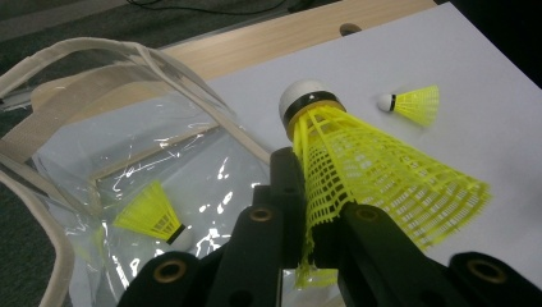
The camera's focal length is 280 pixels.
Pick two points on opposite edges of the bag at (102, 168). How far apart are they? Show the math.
True size ~ 13.5 cm
Opposite edges: (19, 196), (238, 124)
Size in the image = sqrt((238 - 19)**2 + (196 - 124)**2) = 231 px
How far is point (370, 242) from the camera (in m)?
0.062
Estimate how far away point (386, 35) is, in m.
0.522
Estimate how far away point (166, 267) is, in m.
0.059
